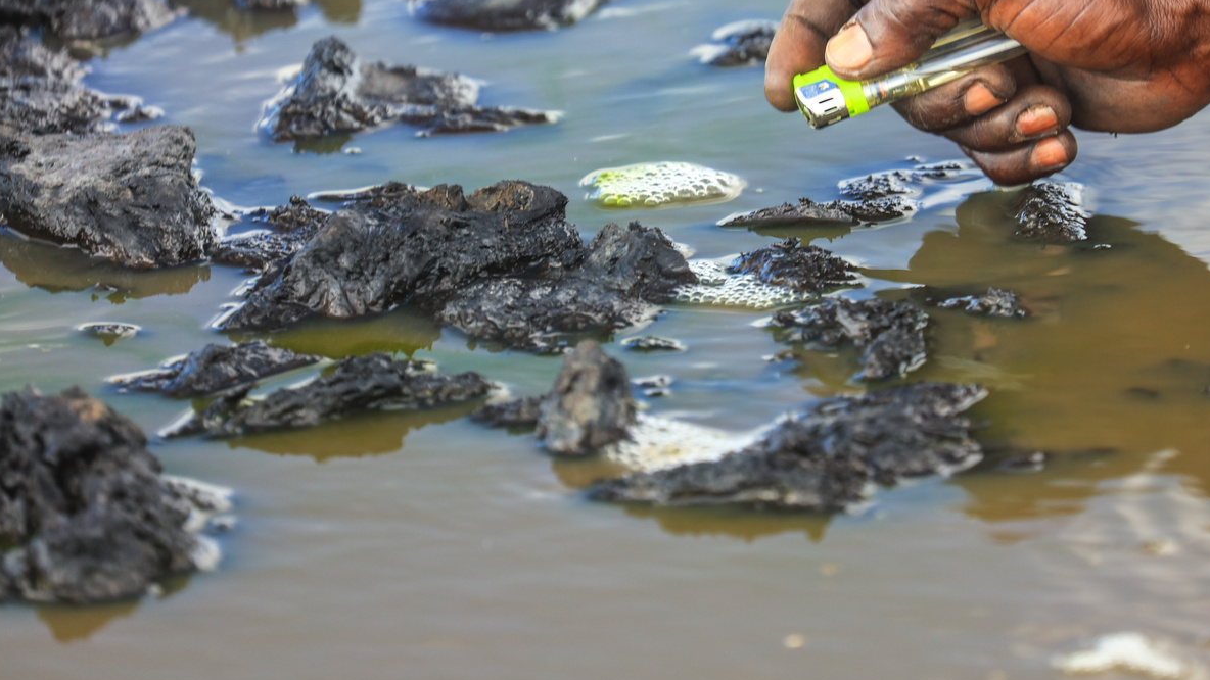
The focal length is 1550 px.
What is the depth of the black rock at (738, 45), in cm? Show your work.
Opposite edges: (691, 50), (770, 44)
True span ~ 16.6 cm
Apparent span = sqrt((770 - 691)**2 + (50 - 44)**2) = 79 px
Depth = focal length * true span / apparent span = 1550 * 16.6 / 79 = 325.7 cm
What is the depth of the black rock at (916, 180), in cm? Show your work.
Opposite edges: (842, 198), (966, 160)
True span ~ 22.3 cm
Apparent span = sqrt((966 - 842)**2 + (198 - 160)**2) = 130 px
Depth = focal length * true span / apparent span = 1550 * 22.3 / 130 = 265.9 cm
